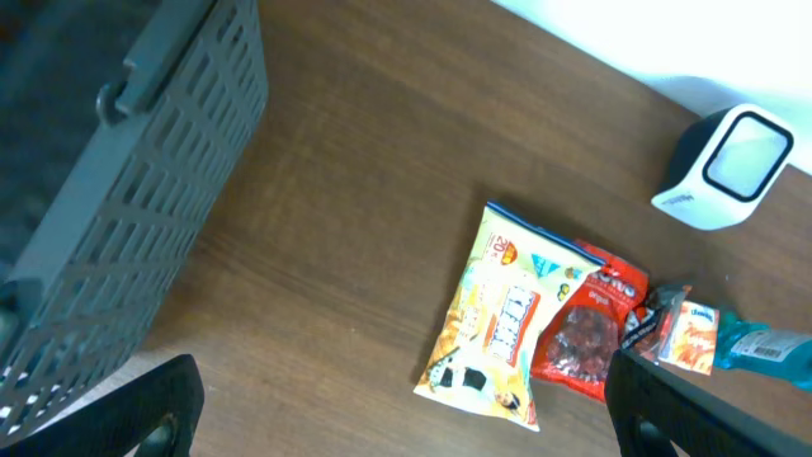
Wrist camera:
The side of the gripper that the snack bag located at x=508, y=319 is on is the right.
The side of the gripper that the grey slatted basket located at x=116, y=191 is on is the left.
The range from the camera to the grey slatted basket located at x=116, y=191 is twenty-two centimetres.
